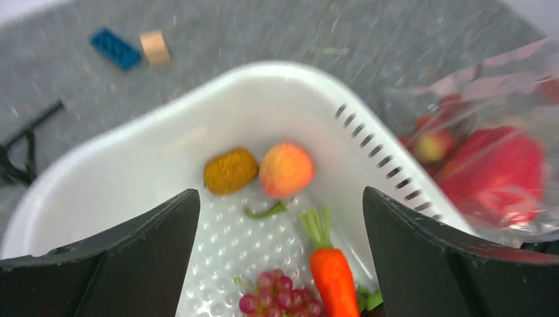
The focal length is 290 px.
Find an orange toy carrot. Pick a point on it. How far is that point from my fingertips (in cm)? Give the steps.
Where the fingertips would meet: at (280, 195), depth ≈ 14.9 cm
Orange toy carrot: at (331, 271), depth ≈ 29.2 cm
Forward = object depth - fingertip depth = 29.2 - 14.9 = 14.3 cm
Right of the fingertips ≈ 5.0 cm
Down from the fingertips ≈ 9.6 cm
Straight-line distance = √(forward² + right² + down²) = √(14.3² + 5.0² + 9.6²) = 17.9 cm
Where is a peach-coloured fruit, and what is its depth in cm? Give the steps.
Position in the image: (286, 173)
Edge pixels: (260, 181), (309, 157)
Size in the image = √((309 - 260)² + (181 - 157)²) = 55 px
True size ≈ 6.2 cm
Distance = focal length · true size / size in the image = 290 · 6.2 / 55 = 32.7 cm
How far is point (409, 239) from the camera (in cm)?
9.4
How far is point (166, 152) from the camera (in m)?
0.28
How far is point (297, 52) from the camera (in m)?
0.45
